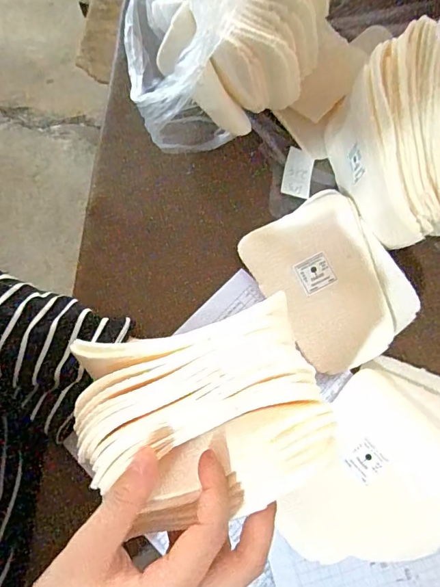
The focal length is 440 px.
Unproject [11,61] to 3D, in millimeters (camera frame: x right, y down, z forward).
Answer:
(-574, -638, 1221)

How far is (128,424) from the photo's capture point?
25.3cm

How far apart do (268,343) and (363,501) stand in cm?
18.0

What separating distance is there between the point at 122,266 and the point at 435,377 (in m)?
0.287

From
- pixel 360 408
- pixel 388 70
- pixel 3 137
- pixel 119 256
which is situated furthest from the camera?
pixel 3 137

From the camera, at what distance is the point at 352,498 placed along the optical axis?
1.124ft

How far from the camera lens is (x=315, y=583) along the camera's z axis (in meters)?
0.338

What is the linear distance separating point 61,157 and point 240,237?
929 millimetres

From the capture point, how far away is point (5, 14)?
1261 millimetres

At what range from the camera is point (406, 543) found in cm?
33.0

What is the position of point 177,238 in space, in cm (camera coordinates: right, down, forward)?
(-3.8, -5.0, 40.5)

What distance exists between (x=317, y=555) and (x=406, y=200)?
274mm

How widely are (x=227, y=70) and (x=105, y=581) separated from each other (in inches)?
13.63

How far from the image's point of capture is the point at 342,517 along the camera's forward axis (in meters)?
0.341

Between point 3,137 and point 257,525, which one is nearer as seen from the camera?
point 257,525

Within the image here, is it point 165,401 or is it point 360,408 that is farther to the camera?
point 360,408

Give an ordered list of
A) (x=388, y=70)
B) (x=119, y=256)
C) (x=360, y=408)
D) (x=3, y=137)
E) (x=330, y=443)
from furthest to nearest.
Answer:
(x=3, y=137) → (x=119, y=256) → (x=360, y=408) → (x=388, y=70) → (x=330, y=443)

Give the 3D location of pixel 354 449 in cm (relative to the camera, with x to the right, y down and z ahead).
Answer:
(10.7, 12.3, 35.1)

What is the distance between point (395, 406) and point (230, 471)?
0.168 meters

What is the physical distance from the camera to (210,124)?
41.8 centimetres

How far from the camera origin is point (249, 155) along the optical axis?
1.357 feet

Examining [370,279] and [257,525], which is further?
[370,279]

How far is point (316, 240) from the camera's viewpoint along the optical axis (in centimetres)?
37.9
